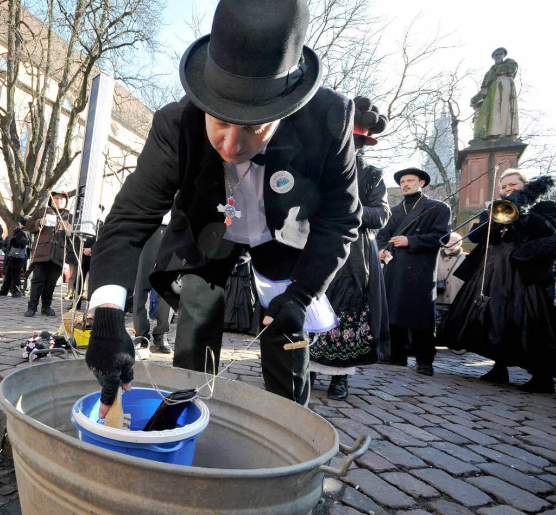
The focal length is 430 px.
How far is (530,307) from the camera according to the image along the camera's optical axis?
15.0ft

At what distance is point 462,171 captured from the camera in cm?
1233

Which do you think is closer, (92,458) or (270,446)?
(92,458)

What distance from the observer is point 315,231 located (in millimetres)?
1856

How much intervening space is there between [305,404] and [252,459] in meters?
0.53

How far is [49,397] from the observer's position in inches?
57.9

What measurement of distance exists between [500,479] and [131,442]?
6.62 ft

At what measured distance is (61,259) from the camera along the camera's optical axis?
6.48m

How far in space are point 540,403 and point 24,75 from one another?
82.9 ft

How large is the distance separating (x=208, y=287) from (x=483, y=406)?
301 cm

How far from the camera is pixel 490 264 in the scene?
4.91 meters

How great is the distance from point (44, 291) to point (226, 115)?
647 cm

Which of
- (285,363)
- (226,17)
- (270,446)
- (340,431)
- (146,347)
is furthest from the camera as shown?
(146,347)

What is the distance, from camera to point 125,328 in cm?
138

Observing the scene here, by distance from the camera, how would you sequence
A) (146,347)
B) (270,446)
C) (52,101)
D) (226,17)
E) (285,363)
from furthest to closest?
(52,101) > (146,347) > (285,363) > (270,446) > (226,17)

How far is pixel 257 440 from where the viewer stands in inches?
58.6

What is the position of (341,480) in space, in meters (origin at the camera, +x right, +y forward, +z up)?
(0.30, 2.05, -1.05)

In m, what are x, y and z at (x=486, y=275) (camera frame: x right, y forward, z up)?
(2.35, 4.91, -0.20)

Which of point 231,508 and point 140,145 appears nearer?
point 231,508

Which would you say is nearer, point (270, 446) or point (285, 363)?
point (270, 446)

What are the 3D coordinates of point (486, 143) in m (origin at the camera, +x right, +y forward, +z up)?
(5.54, 11.56, 3.04)

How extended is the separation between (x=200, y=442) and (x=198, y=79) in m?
1.29

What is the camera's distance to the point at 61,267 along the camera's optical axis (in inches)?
256
